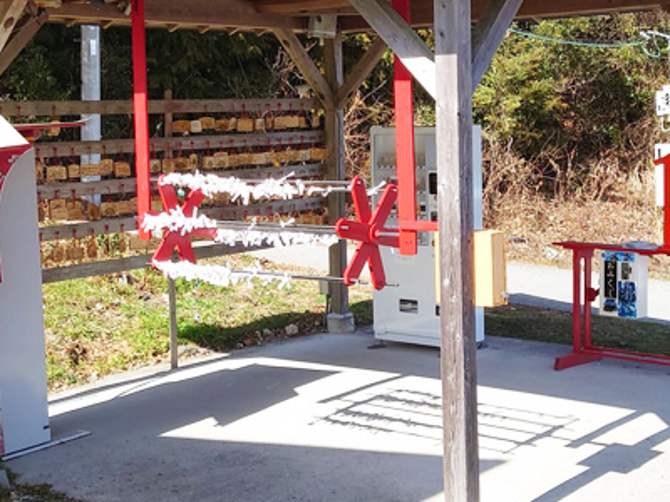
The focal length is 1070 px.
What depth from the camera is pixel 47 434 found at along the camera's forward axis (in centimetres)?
597

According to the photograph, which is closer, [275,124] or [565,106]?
[275,124]

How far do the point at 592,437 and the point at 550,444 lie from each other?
270mm

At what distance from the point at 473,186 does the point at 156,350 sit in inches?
169

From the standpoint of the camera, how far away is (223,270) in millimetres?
5502

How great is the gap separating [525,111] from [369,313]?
7.31 meters

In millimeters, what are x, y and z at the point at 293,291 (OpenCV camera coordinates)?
(-401, 391, 10553)

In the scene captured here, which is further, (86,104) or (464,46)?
(86,104)

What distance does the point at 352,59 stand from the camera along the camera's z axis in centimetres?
1648

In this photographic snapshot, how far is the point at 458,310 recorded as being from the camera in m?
4.28

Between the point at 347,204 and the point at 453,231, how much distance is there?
14.2 feet

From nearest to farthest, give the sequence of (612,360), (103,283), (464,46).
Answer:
(464,46) < (612,360) < (103,283)

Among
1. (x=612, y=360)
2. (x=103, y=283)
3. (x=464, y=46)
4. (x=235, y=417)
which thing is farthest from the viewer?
(x=103, y=283)

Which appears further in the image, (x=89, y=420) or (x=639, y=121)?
(x=639, y=121)

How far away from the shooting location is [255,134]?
7.82 m

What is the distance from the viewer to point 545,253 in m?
13.5

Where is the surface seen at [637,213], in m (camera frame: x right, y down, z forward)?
(4.17, -0.53, 14.72)

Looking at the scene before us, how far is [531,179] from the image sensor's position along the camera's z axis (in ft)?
53.1

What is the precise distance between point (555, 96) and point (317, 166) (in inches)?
339

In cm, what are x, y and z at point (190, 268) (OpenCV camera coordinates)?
(-76, 9, 566)

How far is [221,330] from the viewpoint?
8813mm

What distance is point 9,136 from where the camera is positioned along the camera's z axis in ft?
17.0

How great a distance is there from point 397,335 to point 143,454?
301 centimetres
